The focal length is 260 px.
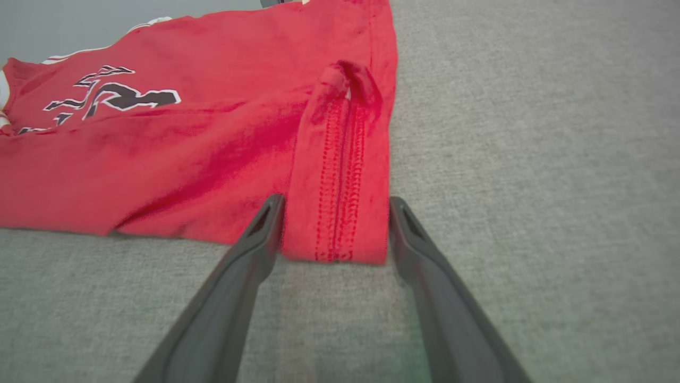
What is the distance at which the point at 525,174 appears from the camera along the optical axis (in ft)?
0.339

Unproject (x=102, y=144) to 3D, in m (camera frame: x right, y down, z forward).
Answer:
(-0.135, -0.025, 0.143)

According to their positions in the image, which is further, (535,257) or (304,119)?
(304,119)

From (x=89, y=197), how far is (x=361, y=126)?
0.462ft

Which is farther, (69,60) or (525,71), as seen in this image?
(69,60)

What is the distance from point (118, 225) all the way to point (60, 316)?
4.4 centimetres

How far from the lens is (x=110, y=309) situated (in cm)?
10.1

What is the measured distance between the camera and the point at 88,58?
0.860 feet

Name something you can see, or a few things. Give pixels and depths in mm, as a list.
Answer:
- garment (160, 160): 128 mm

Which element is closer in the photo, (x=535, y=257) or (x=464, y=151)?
(x=535, y=257)

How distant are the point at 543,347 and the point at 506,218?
42 mm

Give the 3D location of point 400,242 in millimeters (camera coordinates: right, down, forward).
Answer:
(20, 18, 85)

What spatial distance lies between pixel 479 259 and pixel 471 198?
0.024 meters

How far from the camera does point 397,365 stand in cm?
7.7

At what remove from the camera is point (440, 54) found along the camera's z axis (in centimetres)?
15.3

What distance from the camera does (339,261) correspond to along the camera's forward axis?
9.8 cm

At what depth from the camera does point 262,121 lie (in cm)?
12.5

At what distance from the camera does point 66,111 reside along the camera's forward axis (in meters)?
0.196
